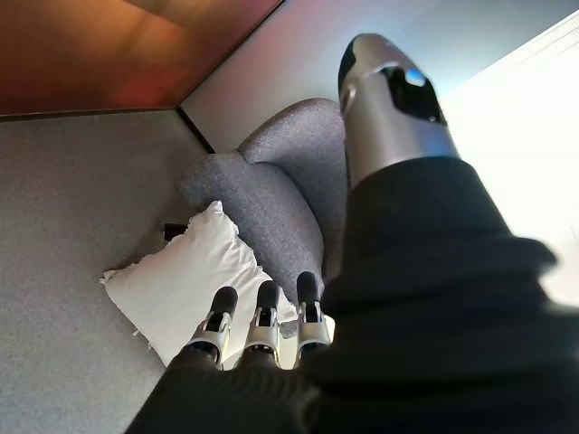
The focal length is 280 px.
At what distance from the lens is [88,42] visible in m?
0.712

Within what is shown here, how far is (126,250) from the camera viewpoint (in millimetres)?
812

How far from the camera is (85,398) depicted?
578mm

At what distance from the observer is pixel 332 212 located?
4.028ft

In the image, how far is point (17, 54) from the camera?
0.600 metres

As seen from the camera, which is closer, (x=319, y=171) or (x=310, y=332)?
(x=310, y=332)

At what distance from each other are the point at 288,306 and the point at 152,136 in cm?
91.4

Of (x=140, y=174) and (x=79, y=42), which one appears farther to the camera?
(x=140, y=174)

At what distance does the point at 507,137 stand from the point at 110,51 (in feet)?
5.433

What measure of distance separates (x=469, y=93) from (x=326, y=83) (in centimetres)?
66.5

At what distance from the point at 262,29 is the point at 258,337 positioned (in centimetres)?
146.8

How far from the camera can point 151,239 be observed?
2.958 ft

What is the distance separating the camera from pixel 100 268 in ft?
2.396

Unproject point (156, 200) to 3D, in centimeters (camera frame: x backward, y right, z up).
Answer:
(-100.5, -47.2, 8.2)

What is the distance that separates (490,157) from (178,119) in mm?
1572

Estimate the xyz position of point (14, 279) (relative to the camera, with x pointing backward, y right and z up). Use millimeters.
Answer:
(-578, -570, -119)

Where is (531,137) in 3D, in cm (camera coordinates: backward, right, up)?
(-132.3, 115.8, 40.6)

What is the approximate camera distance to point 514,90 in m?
1.248

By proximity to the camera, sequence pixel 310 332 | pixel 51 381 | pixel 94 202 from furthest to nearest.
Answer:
pixel 94 202 → pixel 51 381 → pixel 310 332

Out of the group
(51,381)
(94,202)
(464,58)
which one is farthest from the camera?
(464,58)

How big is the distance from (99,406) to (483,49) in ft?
5.626

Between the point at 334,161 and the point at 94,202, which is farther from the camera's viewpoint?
the point at 334,161

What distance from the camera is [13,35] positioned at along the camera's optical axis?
21.82 inches
